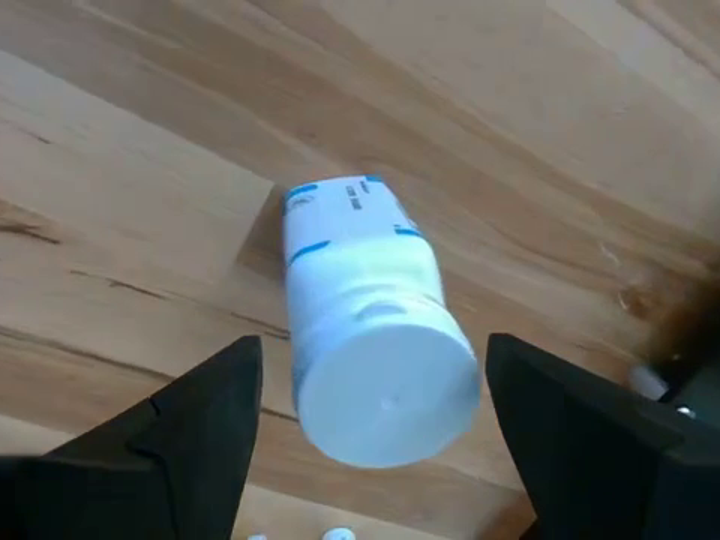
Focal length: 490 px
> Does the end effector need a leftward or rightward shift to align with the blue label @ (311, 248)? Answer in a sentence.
I'm going with left.
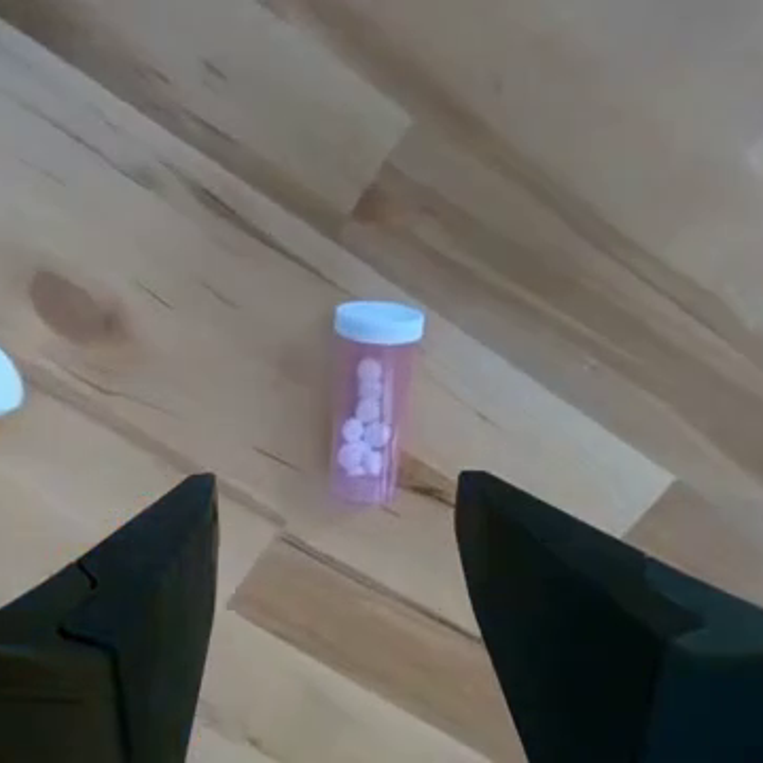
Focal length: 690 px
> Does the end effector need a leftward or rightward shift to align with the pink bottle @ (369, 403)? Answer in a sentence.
I'm going with right.
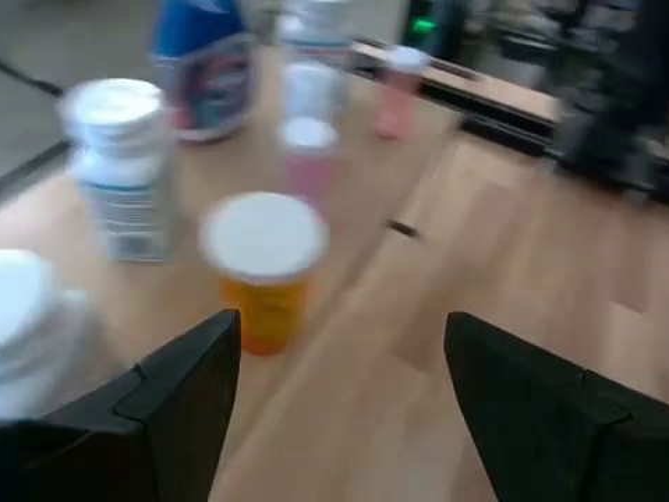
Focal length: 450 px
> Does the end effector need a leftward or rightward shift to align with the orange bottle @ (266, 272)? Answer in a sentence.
I'm going with left.
